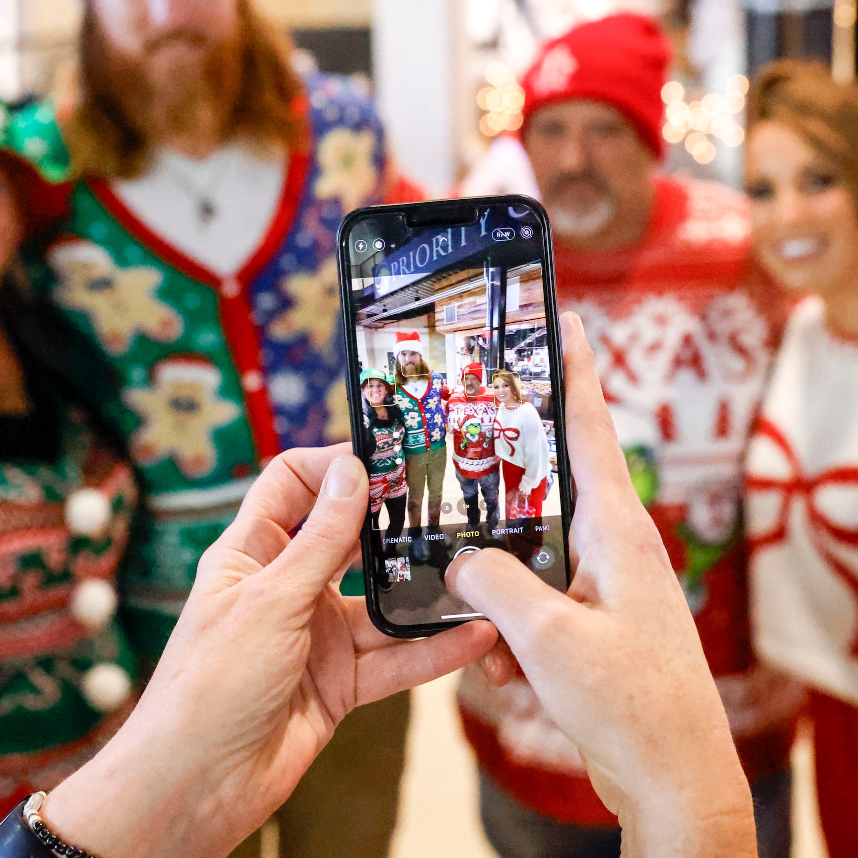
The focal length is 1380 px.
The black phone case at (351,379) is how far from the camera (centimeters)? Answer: ~47.6 centimeters.
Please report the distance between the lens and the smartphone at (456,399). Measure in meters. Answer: ~0.467 meters.
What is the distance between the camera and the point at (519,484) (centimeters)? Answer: ~48.0 centimeters.
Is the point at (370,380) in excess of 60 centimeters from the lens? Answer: No.
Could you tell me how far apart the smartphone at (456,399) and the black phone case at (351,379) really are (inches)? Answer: ~1.5 inches.
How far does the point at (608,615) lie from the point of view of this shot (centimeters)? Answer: ~47.1 centimeters.
